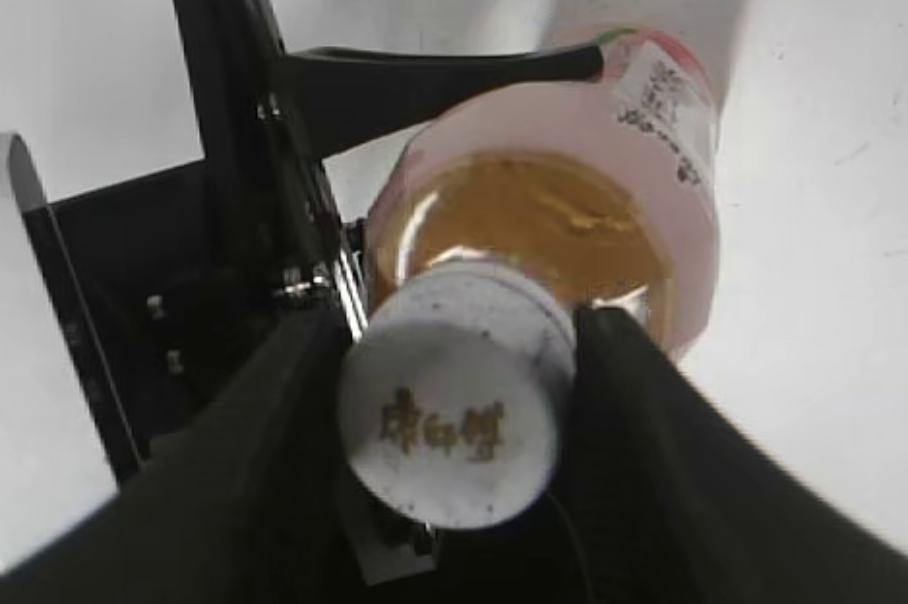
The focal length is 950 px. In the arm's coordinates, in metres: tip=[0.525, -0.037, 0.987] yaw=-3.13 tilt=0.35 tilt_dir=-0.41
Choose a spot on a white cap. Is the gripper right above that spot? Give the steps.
White cap: at (454, 421)
Going straight down, the gripper lands at: (458, 381)
Offset right in the picture ≈ 0.004 m
Offset up in the picture ≈ 0.003 m
Picture right, in the arm's axes = (cos(yaw), sin(yaw)) = (cos(-3.13), sin(-3.13)) = (-1.000, -0.012)
Picture up, in the arm's axes = (-sin(yaw), cos(yaw)) = (0.012, -1.000)
Move = offset right × picture right + offset up × picture up = 0.004 × (-1.000, -0.012) + 0.003 × (0.012, -1.000) = (-0.004, -0.003) m
Goal = tip + move = (0.525, -0.037) + (-0.004, -0.003) = (0.521, -0.040) m
Distance to move = √((-0.004)² + (-0.003)²) = 0.005 m
Lined up (within 0.02 m)? 0.005 < 0.02, so yes
